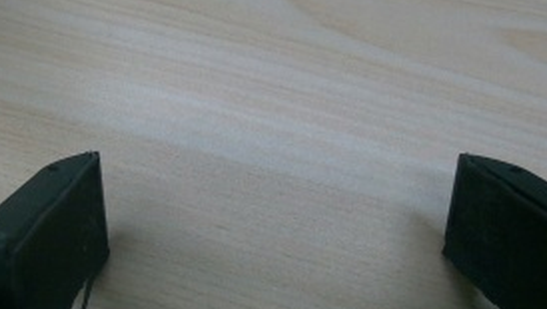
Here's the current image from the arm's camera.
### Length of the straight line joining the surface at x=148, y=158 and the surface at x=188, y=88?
2.5 cm.

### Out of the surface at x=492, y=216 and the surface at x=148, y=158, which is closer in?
The surface at x=492, y=216.

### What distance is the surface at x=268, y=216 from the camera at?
10.8 cm.

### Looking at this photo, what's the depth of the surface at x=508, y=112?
12.8 cm.

